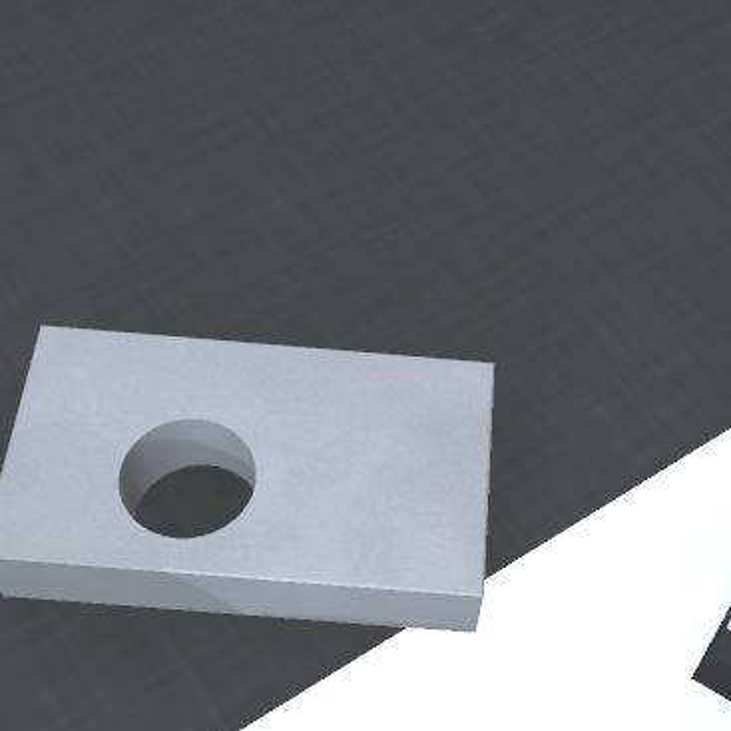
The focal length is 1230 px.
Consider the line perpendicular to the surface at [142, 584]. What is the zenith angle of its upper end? 90 deg
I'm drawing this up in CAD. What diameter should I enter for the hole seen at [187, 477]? 1.1 inches
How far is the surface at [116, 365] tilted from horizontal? 0 deg
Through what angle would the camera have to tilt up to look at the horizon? 56 deg
